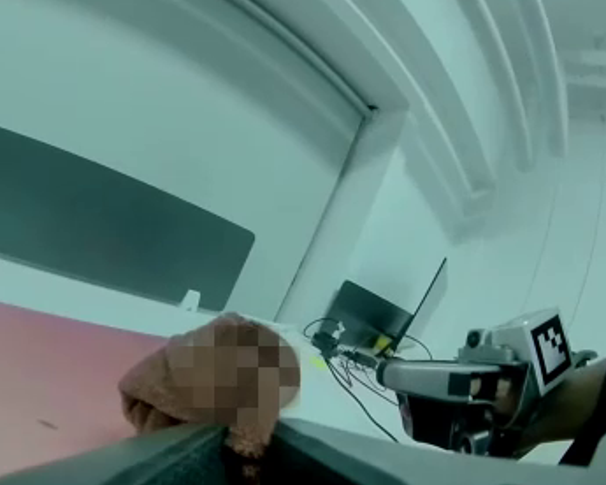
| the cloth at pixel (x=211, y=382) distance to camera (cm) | 8 |
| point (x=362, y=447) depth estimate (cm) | 6 |
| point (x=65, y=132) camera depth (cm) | 55 |
